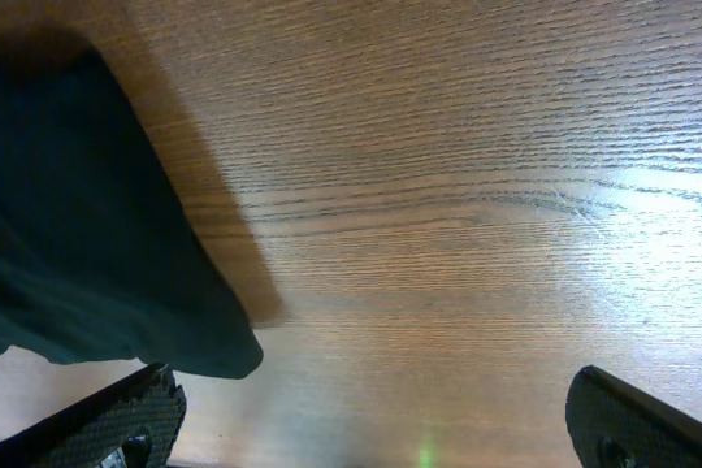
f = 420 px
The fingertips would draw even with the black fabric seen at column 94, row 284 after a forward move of 12.0cm.
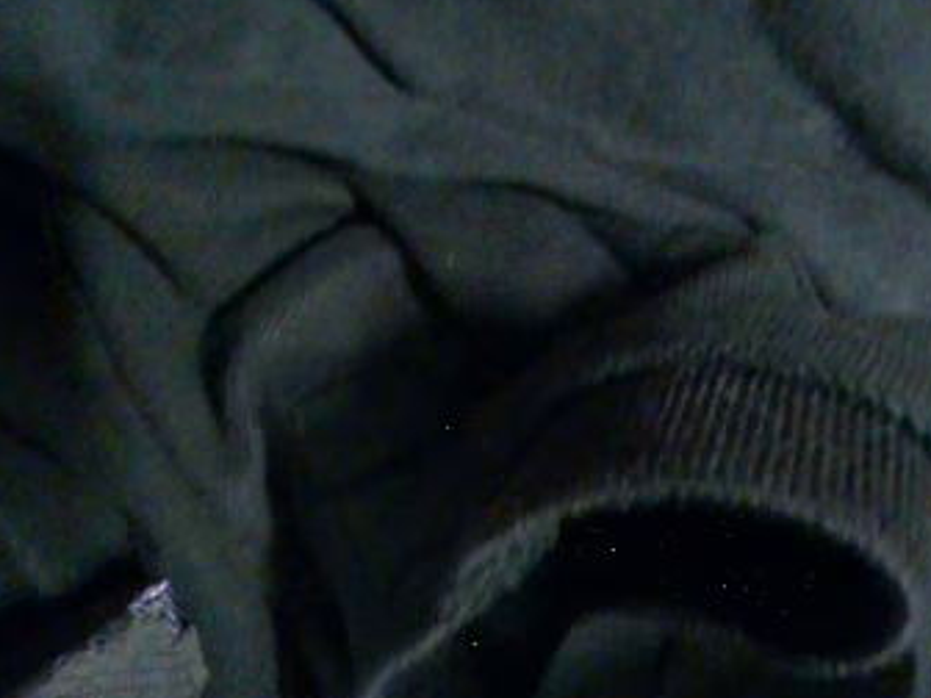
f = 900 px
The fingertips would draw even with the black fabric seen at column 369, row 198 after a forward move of 3.9cm.
